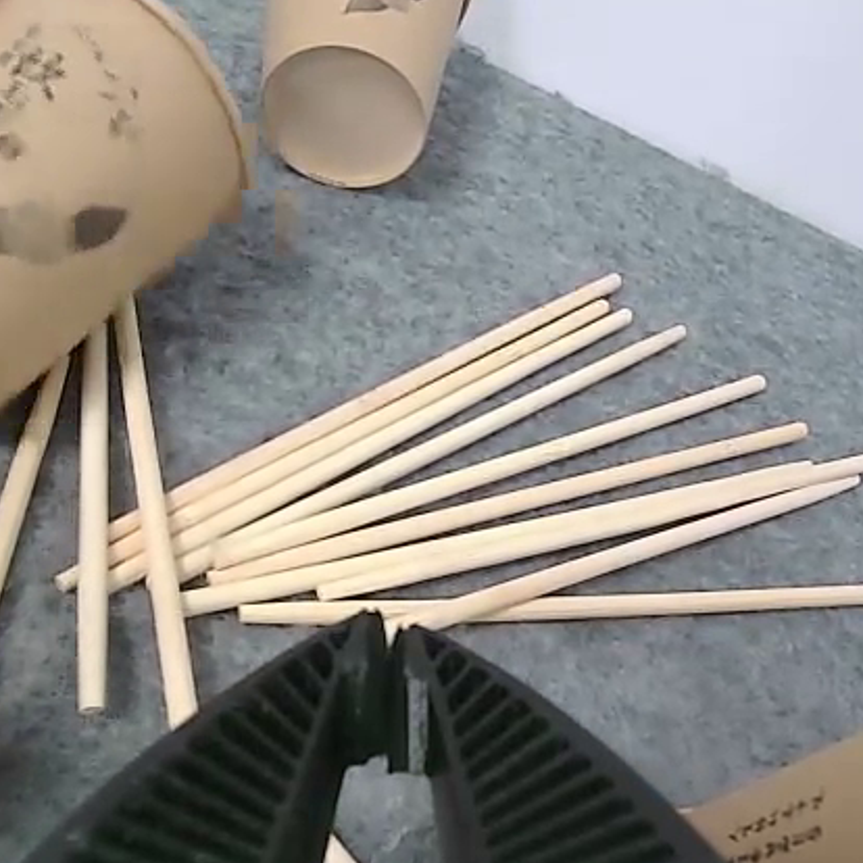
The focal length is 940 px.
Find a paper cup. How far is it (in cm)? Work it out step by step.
Location: (361, 28)
Edge pixels: (265, 71), (442, 71)
Apparent size = 442 - 265 = 177 px
Real size ≈ 5.4 cm
Distance = focal length · real size / apparent size = 940 · 5.4 / 177 = 28.7 cm
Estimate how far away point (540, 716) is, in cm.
10.3
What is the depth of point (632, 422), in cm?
25.8
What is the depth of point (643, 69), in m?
0.392
